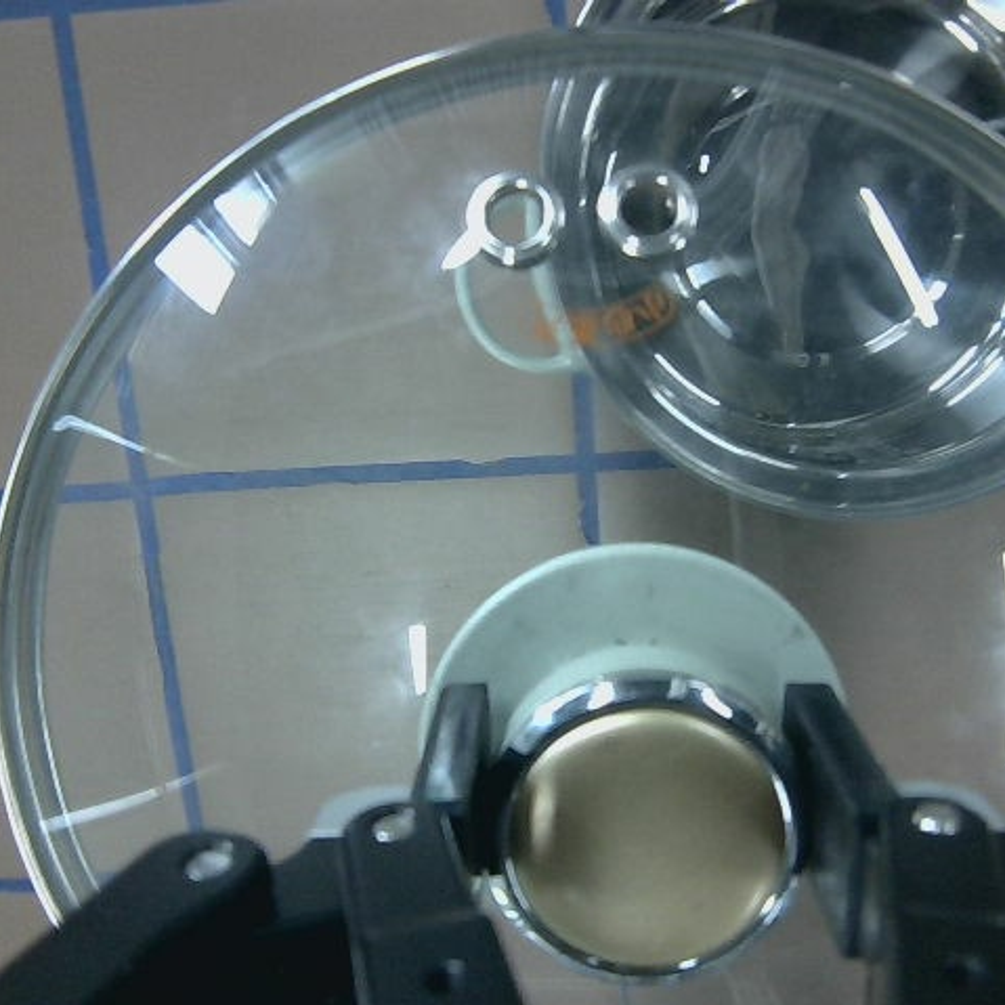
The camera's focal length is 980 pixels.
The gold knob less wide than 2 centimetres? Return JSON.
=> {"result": false}
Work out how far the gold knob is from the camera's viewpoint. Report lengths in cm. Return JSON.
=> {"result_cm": 12.9}
